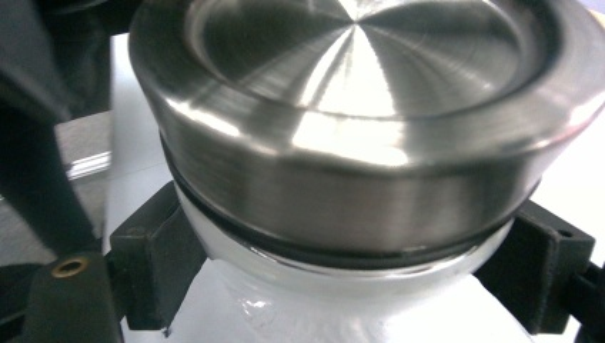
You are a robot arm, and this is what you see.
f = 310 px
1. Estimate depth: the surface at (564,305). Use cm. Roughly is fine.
It's 7 centimeters away.
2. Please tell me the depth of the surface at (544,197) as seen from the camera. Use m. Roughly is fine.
About 0.20 meters.
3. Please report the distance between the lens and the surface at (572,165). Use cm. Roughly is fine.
Around 22 centimeters.
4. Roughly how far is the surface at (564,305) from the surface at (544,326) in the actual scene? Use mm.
Straight line: 7 millimeters.
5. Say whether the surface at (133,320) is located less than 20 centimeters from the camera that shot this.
yes
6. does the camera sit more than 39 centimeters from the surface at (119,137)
no
